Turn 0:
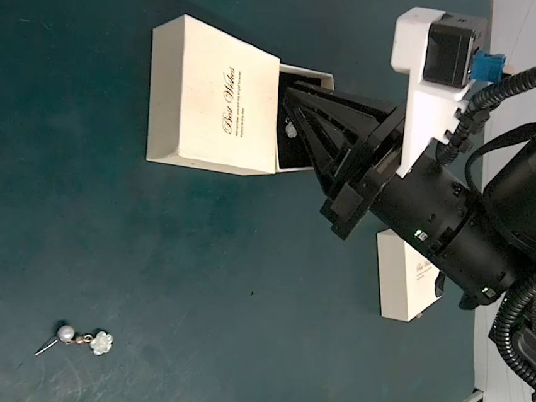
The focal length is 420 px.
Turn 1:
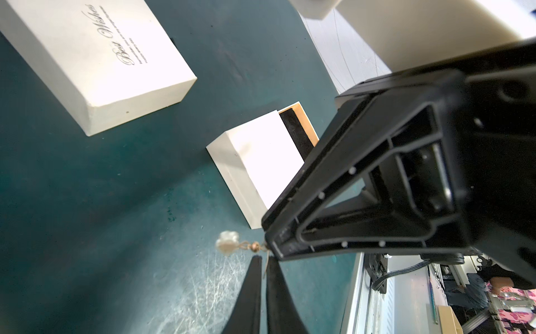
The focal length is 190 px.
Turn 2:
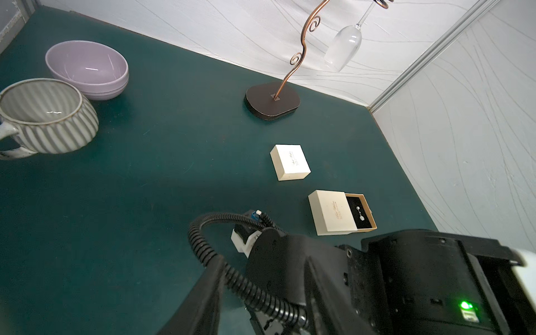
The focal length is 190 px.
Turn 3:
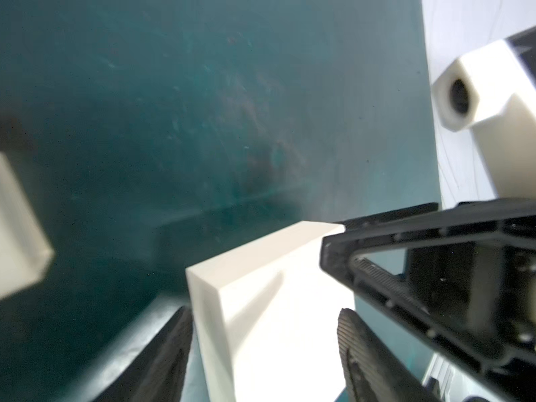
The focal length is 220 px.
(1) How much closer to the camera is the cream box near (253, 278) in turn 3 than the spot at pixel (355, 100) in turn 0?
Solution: 0.213 m
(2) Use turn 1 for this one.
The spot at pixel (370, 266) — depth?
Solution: about 0.326 m
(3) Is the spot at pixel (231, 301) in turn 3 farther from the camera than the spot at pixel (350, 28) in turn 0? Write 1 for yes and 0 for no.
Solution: 0
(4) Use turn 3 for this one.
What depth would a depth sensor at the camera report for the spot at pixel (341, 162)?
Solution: about 0.201 m
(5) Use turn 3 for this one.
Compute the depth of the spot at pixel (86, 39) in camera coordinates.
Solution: about 0.087 m
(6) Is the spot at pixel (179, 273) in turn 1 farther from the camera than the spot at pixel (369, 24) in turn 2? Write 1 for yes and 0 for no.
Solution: 0
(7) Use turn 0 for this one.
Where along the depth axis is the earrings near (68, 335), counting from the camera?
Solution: about 0.247 m
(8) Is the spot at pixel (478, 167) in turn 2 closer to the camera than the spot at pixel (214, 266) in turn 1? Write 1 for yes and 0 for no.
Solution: 0
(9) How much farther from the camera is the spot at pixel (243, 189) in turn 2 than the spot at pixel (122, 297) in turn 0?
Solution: 0.140 m
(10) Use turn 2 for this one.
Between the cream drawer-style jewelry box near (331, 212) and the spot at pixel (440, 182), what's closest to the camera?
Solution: the cream drawer-style jewelry box near (331, 212)
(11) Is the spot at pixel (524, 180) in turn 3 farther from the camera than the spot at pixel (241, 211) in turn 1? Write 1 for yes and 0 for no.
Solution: 0
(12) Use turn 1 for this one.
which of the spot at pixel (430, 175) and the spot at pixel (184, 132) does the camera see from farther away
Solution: the spot at pixel (184, 132)
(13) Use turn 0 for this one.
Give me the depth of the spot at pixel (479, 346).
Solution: about 0.693 m
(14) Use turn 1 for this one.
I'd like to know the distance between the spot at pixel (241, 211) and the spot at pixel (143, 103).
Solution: about 0.118 m
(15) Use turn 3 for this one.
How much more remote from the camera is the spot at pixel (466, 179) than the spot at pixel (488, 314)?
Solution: about 0.332 m
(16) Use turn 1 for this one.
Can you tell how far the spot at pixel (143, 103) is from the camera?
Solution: about 0.134 m
